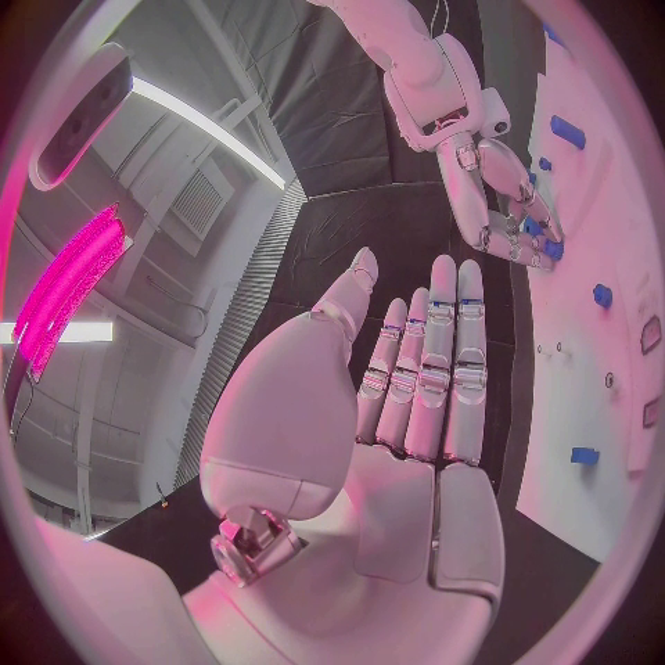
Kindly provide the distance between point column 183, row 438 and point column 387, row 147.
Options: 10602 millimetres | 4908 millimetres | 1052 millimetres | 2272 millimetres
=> 2272 millimetres
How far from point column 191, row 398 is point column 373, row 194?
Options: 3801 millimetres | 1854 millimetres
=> 1854 millimetres
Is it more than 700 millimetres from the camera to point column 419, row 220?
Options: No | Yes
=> Yes
